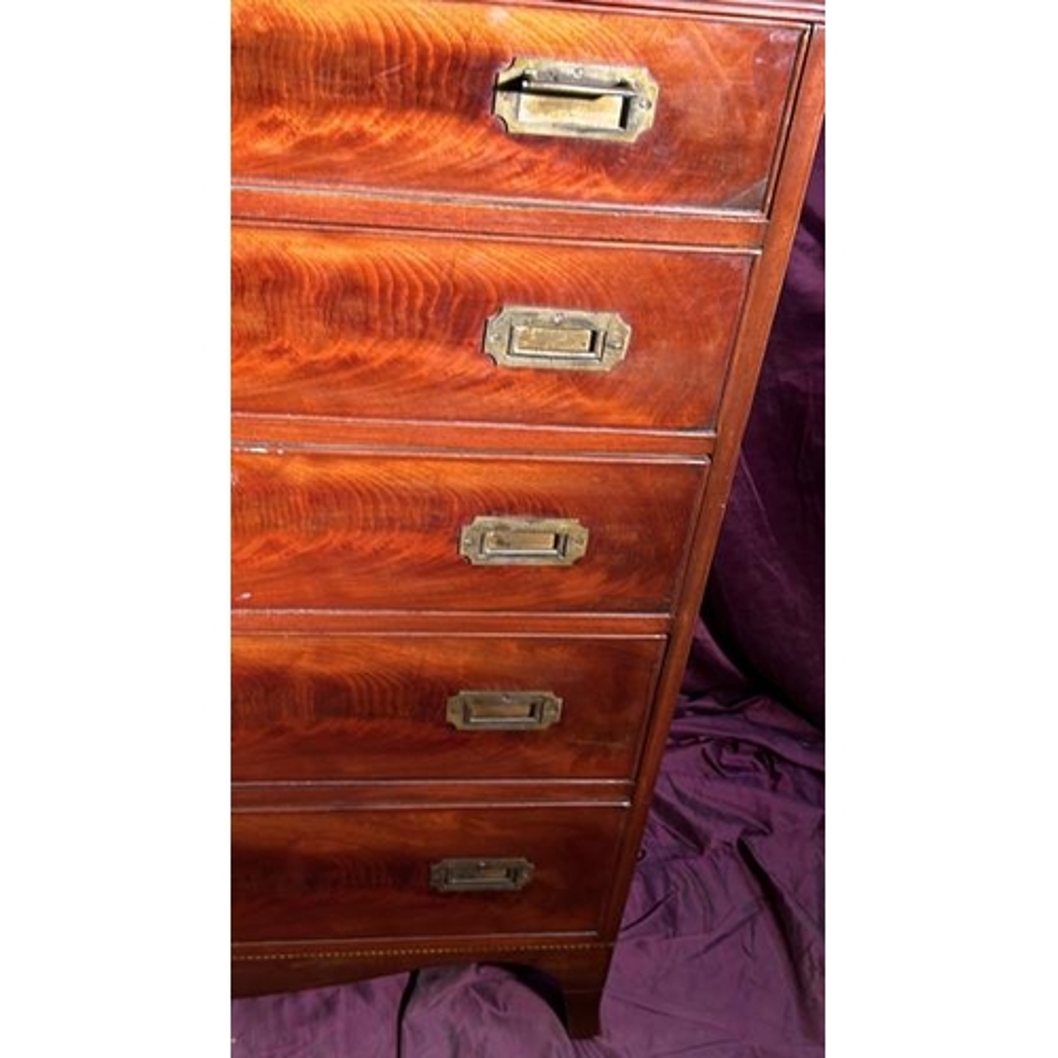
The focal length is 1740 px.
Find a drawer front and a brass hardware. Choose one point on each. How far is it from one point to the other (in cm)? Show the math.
Drawer front: pixel (447, 312), depth: about 113.0 cm
Brass hardware: pixel (576, 100), depth: about 105.6 cm
Offset across the image: about 14.5 cm
Depth offset = 113.0 - 105.6 = 7.4 cm
Distance = sqrt(offset across the image^2 + depth offset^2) = sqrt(14.5^2 + 7.4^2) = 16.3 cm
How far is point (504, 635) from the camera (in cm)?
128.0
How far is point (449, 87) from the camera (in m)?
1.046
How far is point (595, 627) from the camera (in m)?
1.283
